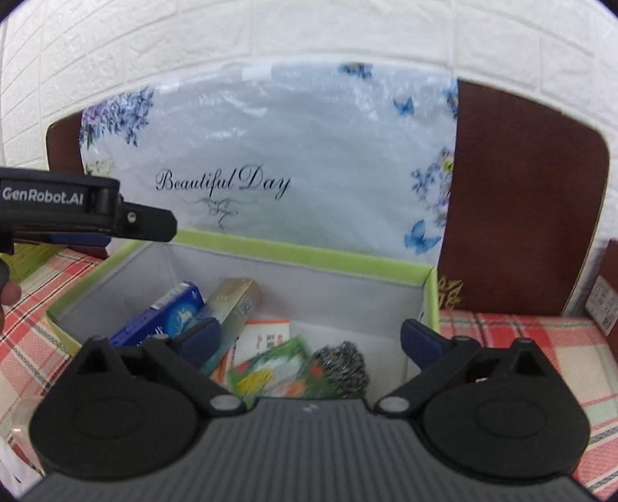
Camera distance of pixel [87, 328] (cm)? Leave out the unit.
19.0
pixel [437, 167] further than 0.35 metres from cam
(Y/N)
N
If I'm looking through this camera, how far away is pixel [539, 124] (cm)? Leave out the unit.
18.8
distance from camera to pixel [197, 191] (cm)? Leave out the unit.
29.8
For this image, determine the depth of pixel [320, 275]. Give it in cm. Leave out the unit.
23.7
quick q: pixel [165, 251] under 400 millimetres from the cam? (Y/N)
Y
